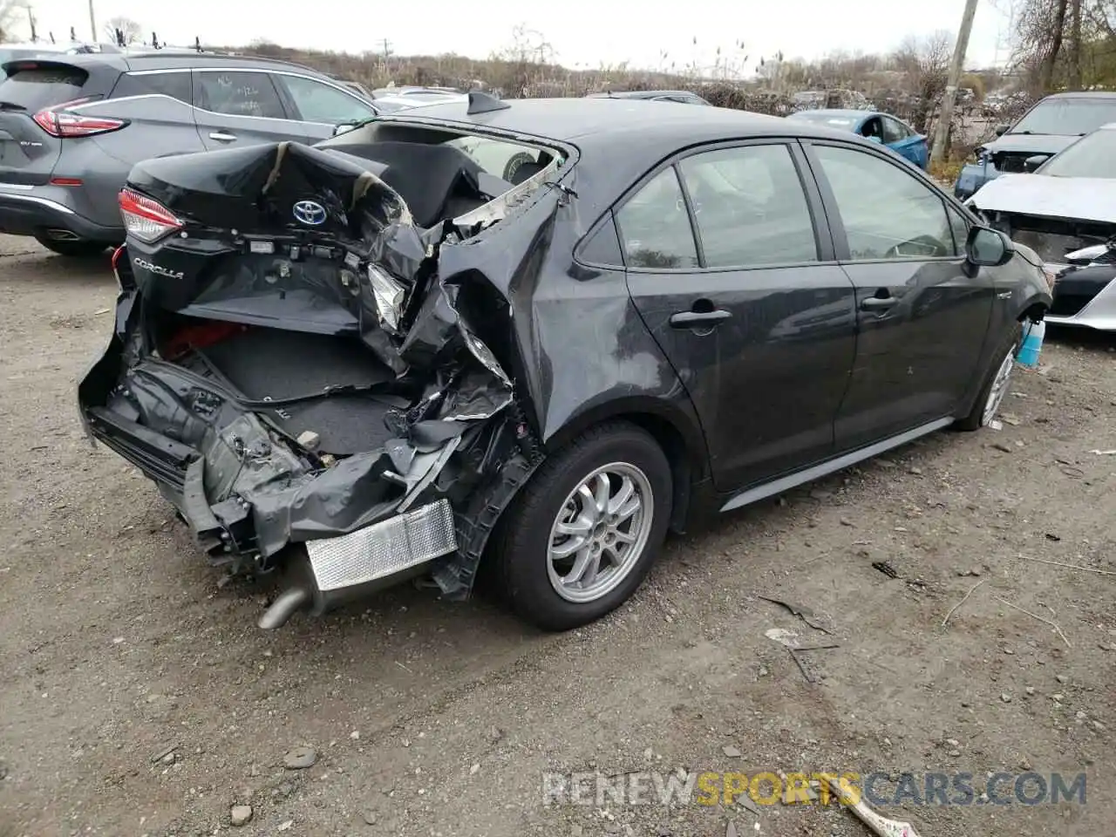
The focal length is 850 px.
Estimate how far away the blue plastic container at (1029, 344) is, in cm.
495.3
